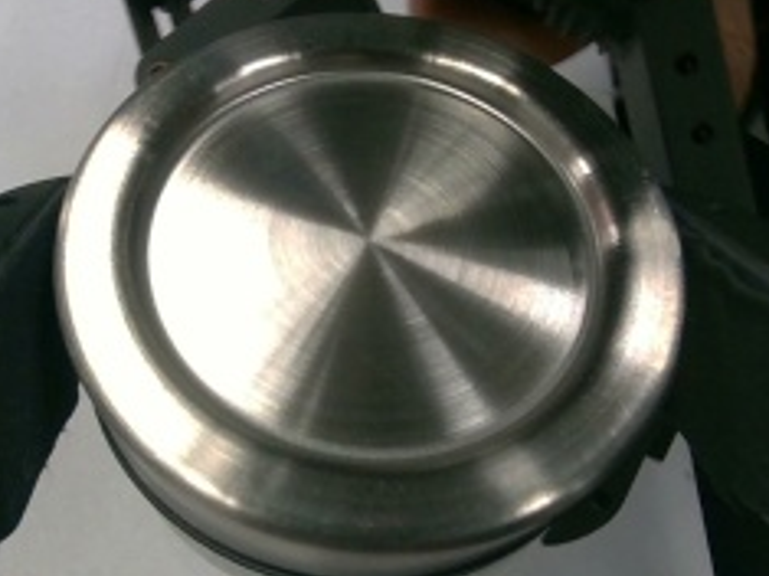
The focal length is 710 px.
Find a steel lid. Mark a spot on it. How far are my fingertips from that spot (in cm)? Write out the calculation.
Where the fingertips would meet: at (342, 260), depth ≈ 10.8 cm
Steel lid: at (371, 273), depth ≈ 8.1 cm
Ahead = object depth - fingertip depth = 8.1 - 10.8 = -2.7 cm
Right of the fingertips ≈ 0.2 cm
Down from the fingertips ≈ 0.3 cm
Total distance = sqrt(ahead^2 + right^2 + down^2) = sqrt((-2.7)^2 + 0.2^2 + 0.3^2) = 2.7 cm
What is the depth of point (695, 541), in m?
0.201
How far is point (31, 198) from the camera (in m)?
0.093
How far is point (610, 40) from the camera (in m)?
0.116
